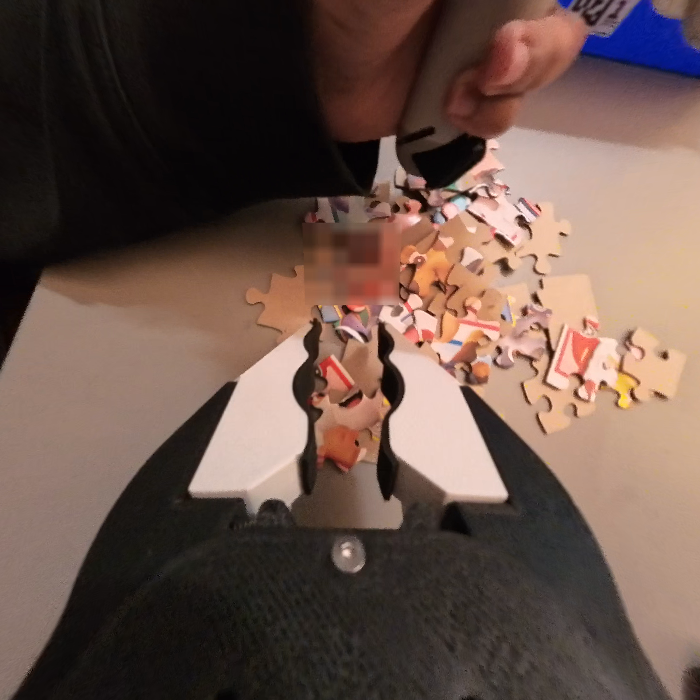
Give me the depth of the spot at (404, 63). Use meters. 0.108 m
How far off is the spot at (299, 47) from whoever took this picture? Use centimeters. 8.7 cm
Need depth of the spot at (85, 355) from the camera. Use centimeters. 15.9 cm
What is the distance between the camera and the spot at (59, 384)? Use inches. 6.1 in
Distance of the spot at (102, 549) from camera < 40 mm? nope
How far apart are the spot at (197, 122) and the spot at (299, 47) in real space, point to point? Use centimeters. 4.6 cm
